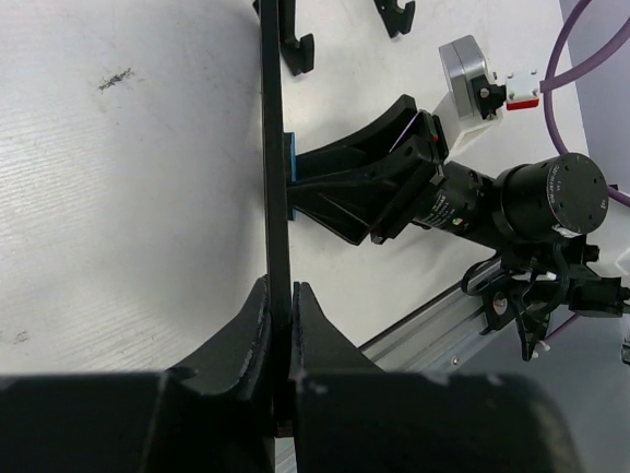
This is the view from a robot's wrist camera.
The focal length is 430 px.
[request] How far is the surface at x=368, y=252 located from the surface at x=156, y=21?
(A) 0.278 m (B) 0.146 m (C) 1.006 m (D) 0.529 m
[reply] A
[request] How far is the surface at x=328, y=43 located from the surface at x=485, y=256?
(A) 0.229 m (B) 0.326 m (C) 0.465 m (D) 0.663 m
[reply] B
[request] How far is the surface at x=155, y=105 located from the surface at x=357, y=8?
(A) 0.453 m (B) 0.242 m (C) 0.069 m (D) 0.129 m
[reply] B
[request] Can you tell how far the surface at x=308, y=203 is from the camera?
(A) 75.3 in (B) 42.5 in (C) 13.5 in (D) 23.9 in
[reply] C
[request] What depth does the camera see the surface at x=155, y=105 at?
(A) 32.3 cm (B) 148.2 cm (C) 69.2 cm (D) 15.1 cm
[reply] A
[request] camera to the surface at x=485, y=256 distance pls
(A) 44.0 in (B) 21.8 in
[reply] B
